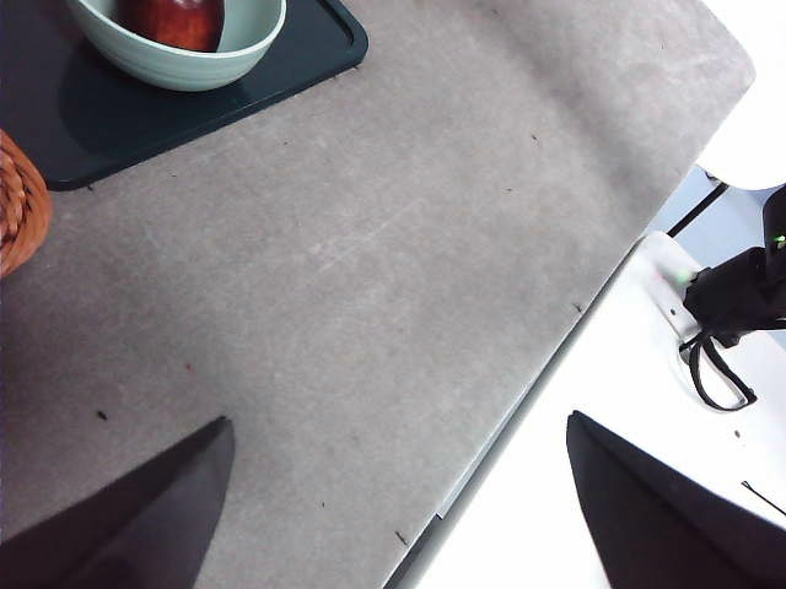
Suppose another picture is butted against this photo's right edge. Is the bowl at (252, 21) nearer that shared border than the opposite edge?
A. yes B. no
B
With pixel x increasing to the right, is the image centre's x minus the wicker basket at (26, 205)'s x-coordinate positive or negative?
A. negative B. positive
B
